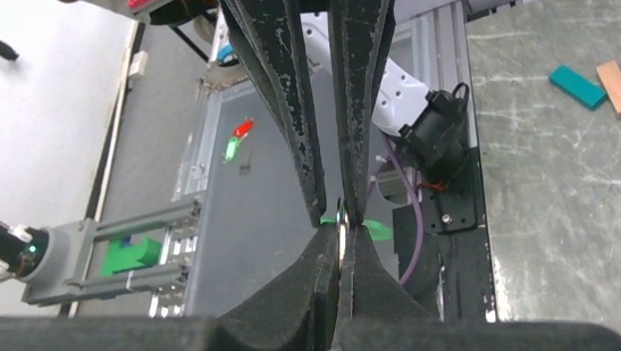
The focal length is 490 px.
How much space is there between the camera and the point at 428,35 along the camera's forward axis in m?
0.785

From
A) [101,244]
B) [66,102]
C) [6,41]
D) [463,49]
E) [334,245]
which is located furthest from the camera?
[66,102]

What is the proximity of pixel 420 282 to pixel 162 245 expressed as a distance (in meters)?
0.513

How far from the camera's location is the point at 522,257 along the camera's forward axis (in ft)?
1.813

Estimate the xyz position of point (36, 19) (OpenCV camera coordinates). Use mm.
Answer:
(-1386, -794, 2648)

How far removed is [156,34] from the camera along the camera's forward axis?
310.0cm

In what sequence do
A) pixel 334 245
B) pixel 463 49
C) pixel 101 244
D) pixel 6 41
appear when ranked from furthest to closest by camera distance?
pixel 6 41
pixel 101 244
pixel 463 49
pixel 334 245

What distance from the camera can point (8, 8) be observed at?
254.3 cm

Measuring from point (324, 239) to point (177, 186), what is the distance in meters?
0.892

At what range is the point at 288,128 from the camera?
13.4cm

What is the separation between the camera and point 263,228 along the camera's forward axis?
2.633 feet

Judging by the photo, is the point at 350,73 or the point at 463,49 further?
the point at 463,49

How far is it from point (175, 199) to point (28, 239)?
0.902ft

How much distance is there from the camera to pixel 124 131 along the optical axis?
278.4cm

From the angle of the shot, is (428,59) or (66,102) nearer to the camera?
(428,59)

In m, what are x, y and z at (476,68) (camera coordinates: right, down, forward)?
(0.246, -0.158, 0.707)

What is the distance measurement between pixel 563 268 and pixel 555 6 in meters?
0.389

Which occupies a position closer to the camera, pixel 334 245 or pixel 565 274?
pixel 334 245

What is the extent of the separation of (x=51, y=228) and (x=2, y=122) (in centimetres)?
167.0

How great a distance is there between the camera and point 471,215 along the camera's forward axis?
0.603m

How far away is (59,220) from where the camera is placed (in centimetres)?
248.7

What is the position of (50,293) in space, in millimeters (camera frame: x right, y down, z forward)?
(-482, 220, 971)

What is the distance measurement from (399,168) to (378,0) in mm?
564
